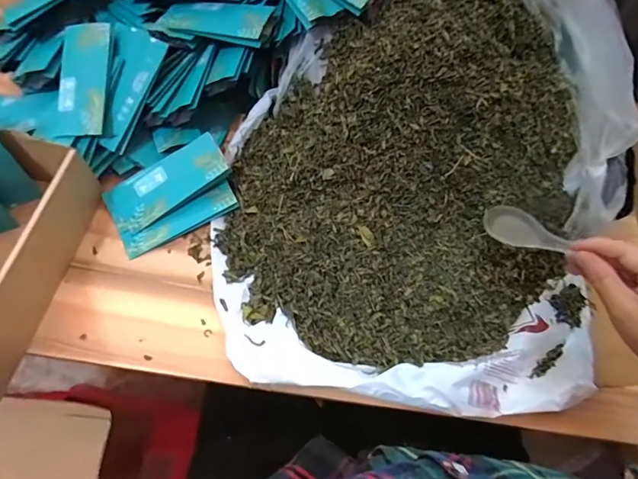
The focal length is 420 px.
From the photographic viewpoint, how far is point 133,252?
47.4cm

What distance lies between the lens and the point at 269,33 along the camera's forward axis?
48.1cm

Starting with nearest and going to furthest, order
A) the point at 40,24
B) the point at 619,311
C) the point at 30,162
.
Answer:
the point at 619,311, the point at 30,162, the point at 40,24

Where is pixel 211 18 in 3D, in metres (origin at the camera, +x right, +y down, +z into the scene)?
(-0.123, -0.252, 0.484)

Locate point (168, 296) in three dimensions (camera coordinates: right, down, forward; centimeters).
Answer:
(-16.3, 6.2, 46.1)

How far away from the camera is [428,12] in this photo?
0.446m

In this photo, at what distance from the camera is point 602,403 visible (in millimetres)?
432

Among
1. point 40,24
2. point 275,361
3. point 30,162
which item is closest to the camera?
point 275,361

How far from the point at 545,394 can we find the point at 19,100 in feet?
2.268

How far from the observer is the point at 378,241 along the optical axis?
0.434 meters

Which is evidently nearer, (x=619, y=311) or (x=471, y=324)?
(x=619, y=311)

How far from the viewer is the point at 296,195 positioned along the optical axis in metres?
0.452

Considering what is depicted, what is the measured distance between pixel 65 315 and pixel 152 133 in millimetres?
227

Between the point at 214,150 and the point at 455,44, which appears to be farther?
the point at 214,150

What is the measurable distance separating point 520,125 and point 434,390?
0.279 metres

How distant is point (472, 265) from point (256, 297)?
22.5cm

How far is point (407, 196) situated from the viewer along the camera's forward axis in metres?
0.437

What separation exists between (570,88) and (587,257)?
223 millimetres

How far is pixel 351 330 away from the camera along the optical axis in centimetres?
42.2

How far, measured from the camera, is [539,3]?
1.593ft

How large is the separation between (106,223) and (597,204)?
21.50 inches

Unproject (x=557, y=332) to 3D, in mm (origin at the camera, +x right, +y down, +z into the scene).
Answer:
(246, 96, 437)
